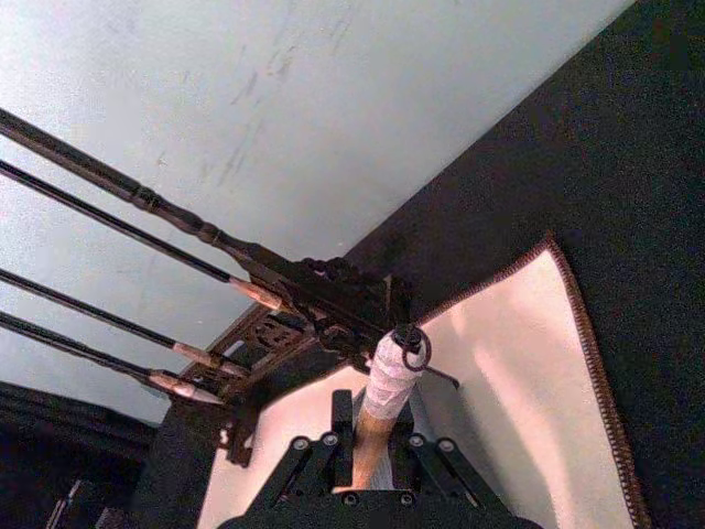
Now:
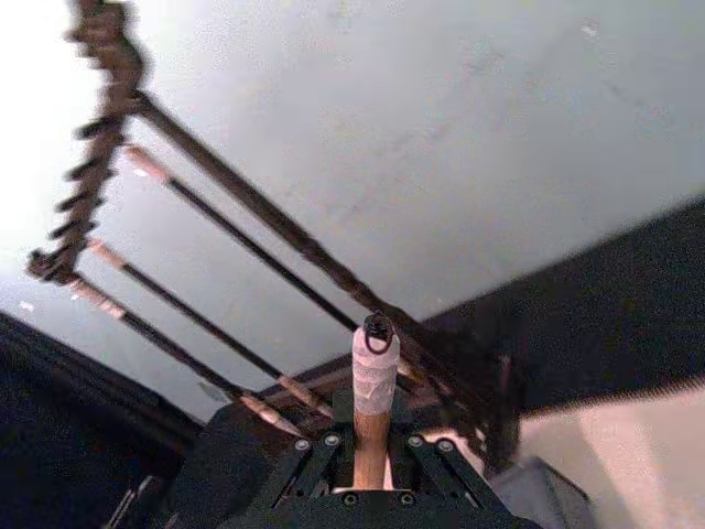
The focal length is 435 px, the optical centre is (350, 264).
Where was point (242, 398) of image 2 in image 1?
[152, 378]
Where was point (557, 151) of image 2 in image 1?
[399, 66]
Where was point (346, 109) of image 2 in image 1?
[185, 59]
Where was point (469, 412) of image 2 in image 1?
[350, 334]
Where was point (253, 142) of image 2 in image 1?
[105, 114]
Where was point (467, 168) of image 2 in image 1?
[322, 100]
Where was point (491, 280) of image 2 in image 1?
[380, 213]
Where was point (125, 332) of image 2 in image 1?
[47, 350]
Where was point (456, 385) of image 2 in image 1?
[331, 308]
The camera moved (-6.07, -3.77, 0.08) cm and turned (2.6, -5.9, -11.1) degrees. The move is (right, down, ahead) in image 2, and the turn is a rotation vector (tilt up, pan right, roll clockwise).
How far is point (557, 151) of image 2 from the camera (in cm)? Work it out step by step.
Match in image 1: (399, 66)
Lens distortion: small
Without the rotation = (399, 66) rotated by (-2.6, 5.9, 11.1) degrees = (479, 103)
Shift in x = 479 - 557 = -78 px
Pixels from centre = 479 - 350 = 129 px
Depth = (focal length · move right - pixels from centre · move ahead) / shift = (435 · (-6.07) - 129 · 0.08) / (-78) = (-2640.45 - 10.32) / (-78) = -2650.77 / (-78) = 34.0 cm
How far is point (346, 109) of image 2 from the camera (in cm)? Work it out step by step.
Match in image 1: (185, 59)
Lens distortion: small
Without the rotation = (185, 59) rotated by (-2.6, 5.9, 11.1) degrees = (275, 66)
Shift in x = 275 - 346 = -71 px
Pixels from centre = 275 - 350 = -75 px
Depth = (focal length · move right - pixels from centre · move ahead) / shift = (435 · (-6.07) - (-75) · 0.08) / (-71) = (-2640.45 - (-6)) / (-71) = -2634.45 / (-71) = 37.1 cm
